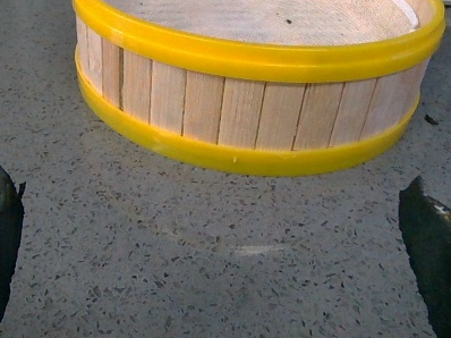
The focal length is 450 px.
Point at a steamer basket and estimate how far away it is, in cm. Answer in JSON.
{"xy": [213, 102], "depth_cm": 20.7}
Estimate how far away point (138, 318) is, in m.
0.16
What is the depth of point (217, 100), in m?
0.20
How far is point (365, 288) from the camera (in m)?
0.17
